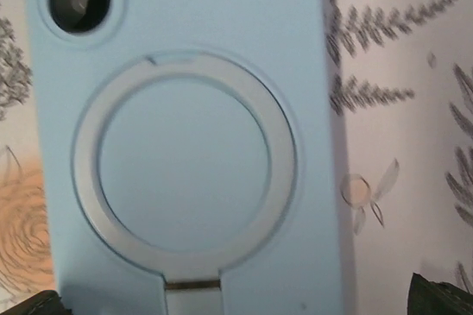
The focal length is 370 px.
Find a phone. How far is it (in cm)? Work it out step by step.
Position in the image: (186, 116)
Opposite edges: (44, 181), (335, 163)
Apparent size = sqrt((335 - 44)^2 + (181 - 163)^2) = 292 px
True size: about 7.5 cm
Depth = focal length * true size / apparent size = 370 * 7.5 / 292 = 9.5 cm
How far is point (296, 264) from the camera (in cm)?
9.8
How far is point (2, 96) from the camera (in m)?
0.107
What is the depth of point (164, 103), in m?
0.093
